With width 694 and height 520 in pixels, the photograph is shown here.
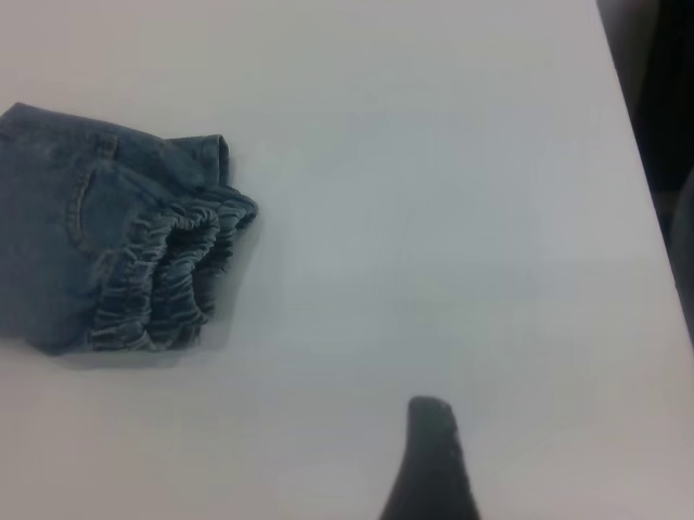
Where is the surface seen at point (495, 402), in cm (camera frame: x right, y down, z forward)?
(9.5, 8.5, 41.0)

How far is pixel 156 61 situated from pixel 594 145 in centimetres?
39.6

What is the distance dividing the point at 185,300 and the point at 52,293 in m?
0.10

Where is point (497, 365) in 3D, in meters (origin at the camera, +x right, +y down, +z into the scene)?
(0.100, 0.064, 0.423)

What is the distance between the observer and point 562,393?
1.339 feet

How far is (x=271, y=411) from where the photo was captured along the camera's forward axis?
0.42 meters

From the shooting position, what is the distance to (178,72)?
610 mm

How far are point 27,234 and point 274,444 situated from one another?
247 mm

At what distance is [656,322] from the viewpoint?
42.8 cm

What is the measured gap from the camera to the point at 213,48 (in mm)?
623

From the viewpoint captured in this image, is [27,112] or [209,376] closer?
[209,376]

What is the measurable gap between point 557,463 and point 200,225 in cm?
27.2

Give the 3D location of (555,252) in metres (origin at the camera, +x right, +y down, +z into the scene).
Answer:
(0.150, -0.009, 0.462)

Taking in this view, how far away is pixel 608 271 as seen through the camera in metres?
0.45

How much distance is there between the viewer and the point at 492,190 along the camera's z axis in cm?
49.7

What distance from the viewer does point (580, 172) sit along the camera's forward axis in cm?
49.8

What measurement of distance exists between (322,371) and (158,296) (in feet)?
0.38

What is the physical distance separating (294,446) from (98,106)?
36.8 cm

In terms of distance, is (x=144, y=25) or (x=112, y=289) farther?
(x=144, y=25)

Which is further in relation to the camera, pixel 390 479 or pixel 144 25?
pixel 144 25

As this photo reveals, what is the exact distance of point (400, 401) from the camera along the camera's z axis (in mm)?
416
